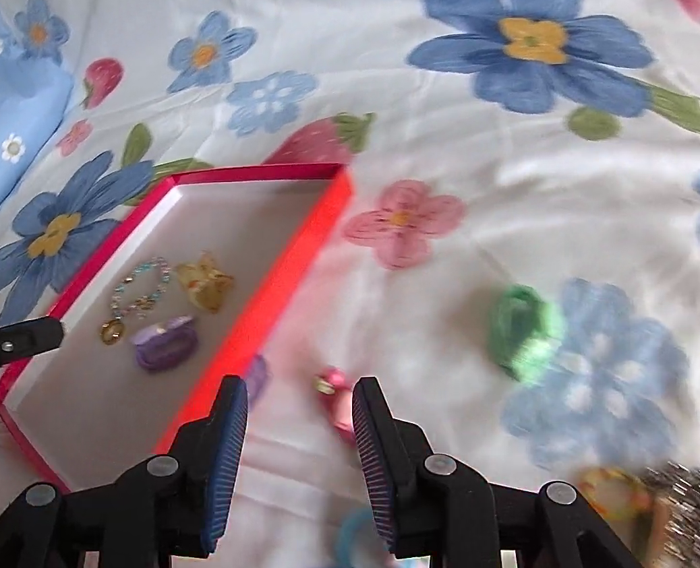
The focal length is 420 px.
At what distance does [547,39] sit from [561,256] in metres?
0.304

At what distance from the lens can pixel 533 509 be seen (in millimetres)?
69

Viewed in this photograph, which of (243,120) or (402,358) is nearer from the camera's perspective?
(402,358)

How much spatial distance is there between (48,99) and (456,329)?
2.501 ft

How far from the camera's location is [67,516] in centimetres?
5.7

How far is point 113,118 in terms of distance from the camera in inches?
20.48

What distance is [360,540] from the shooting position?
152mm

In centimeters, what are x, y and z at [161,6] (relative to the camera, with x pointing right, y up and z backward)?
(-26.2, 41.2, -46.2)

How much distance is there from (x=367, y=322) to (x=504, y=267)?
8.7 cm

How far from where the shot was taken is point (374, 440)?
0.092m

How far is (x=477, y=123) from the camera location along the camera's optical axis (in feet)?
1.042

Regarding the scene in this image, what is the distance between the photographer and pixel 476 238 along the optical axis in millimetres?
252

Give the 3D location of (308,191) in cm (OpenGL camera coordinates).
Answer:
(-3.2, 7.4, -32.5)

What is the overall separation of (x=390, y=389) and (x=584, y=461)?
0.344ft

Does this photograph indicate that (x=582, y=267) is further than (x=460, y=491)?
Yes

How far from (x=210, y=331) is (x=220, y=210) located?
137 mm

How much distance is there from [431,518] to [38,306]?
1.377 feet

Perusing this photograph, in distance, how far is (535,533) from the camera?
65 mm

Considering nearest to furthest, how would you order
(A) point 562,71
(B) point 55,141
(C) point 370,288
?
1. (C) point 370,288
2. (A) point 562,71
3. (B) point 55,141

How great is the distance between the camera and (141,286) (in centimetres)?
31.6

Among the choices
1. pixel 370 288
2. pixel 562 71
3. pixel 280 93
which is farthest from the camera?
pixel 280 93

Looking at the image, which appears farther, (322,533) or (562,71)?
(562,71)

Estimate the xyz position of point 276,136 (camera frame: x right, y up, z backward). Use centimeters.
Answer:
(-7.4, 15.5, -41.2)
